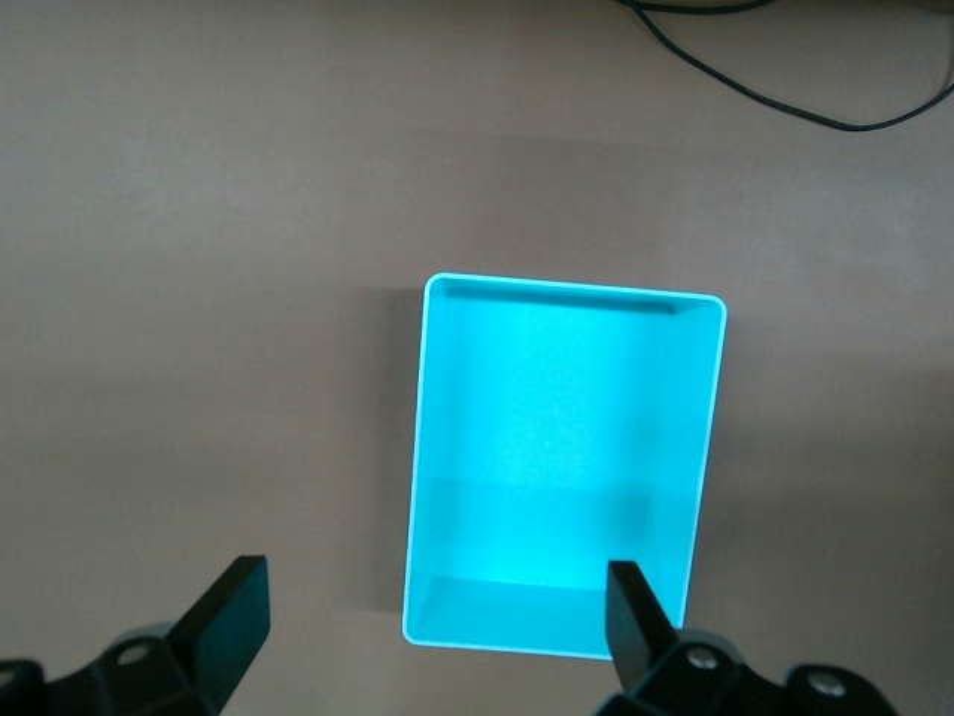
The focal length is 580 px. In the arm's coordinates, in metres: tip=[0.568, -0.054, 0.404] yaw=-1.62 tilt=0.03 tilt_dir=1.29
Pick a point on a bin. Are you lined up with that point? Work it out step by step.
Bin: pixel (561, 464)
Where the gripper would land: (476, 375)
Error right in the picture ≈ 0.084 m
Error up in the picture ≈ -0.090 m
Picture right, in the arm's axes = (cos(yaw), sin(yaw)) = (cos(-1.62), sin(-1.62)) = (-0.049, -0.999)
Picture up, in the arm's axes = (-sin(yaw), cos(yaw)) = (0.999, -0.049)
Move = error right × picture right + error up × picture up = 0.084 × (-0.049, -0.999) + (-0.090) × (0.999, -0.049) = (-0.094, -0.080) m
New position = tip + move = (0.568, -0.054) + (-0.094, -0.080) = (0.474, -0.134) m
Distance to move = √((-0.094)² + (-0.080)²) = 0.123 m
Lined up (within 0.02 m)? 0.123 ≥ 0.02, so no
